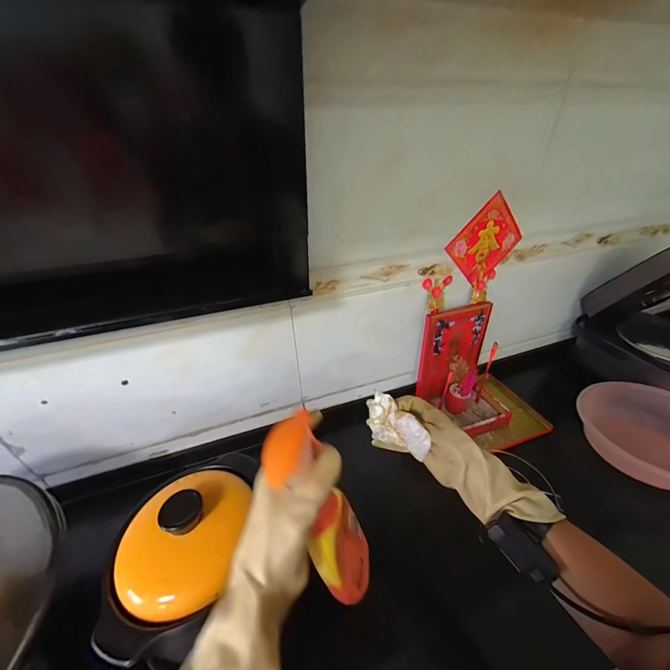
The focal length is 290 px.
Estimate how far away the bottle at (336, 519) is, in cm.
34.7
